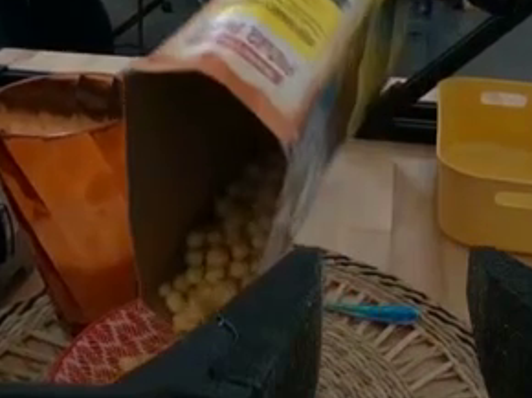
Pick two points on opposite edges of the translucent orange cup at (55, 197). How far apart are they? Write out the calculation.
Actual size: about 16.1 cm
Endpoints: (46, 75), (66, 322)
Size in pixels = sqrt((66 - 46)^2 + (322 - 75)^2) = 248 px
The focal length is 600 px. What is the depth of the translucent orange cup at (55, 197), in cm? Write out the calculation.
Distance = focal length * actual size / size in pixels = 600 * 16.1 / 248 = 39.0 cm
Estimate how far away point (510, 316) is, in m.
0.09
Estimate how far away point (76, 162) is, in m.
0.32
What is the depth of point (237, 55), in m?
0.19
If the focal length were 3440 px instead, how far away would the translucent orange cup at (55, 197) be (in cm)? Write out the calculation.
Distance = focal length * actual size / size in pixels = 3440 * 16.1 / 248 = 223.3 cm
